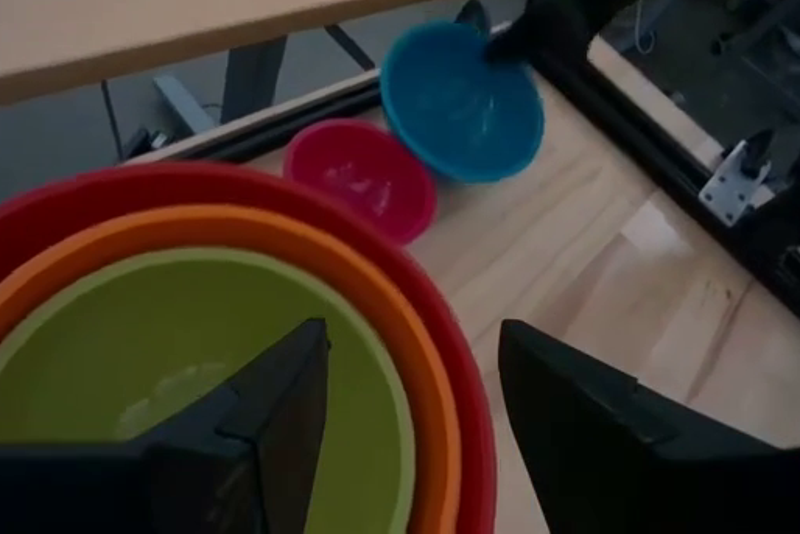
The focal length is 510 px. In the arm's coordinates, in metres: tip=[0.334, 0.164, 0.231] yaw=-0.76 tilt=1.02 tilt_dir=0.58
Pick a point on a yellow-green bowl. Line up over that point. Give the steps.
Yellow-green bowl: at (157, 347)
Spot straight below the gripper: (257, 518)
Gap right in the image ≈ -0.071 m
Gap up in the image ≈ 0.070 m
Image right, in the arm's axes = (cos(yaw), sin(yaw)) = (cos(-0.76), sin(-0.76)) = (0.725, -0.689)
Image up, in the arm's axes = (-sin(yaw), cos(yaw)) = (0.689, 0.725)
Move = gap right × image right + gap up × image up = -0.071 × (0.725, -0.689) + 0.070 × (0.689, 0.725) = (-0.003, 0.100) m
New position = tip + move = (0.334, 0.164) + (-0.003, 0.100) = (0.331, 0.264) m
Distance to move = √((-0.003)² + 0.100²) = 0.100 m
Lined up before moving (within 0.02 m)? 0.100 ≥ 0.02, so no
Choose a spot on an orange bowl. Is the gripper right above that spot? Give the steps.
Orange bowl: at (33, 270)
Spot straight below the gripper: (257, 518)
Gap right in the image ≈ -0.125 m
Gap up in the image ≈ 0.076 m
Image right, in the arm's axes = (cos(yaw), sin(yaw)) = (cos(-0.76), sin(-0.76)) = (0.725, -0.689)
Image up, in the arm's axes = (-sin(yaw), cos(yaw)) = (0.689, 0.725)
Move = gap right × image right + gap up × image up = -0.125 × (0.725, -0.689) + 0.076 × (0.689, 0.725) = (-0.038, 0.141) m
New position = tip + move = (0.334, 0.164) + (-0.038, 0.141) = (0.296, 0.305) m
Distance to move = √((-0.038)² + 0.141²) = 0.146 m
Lined up (within 0.02 m)? 0.146 ≥ 0.02, so no
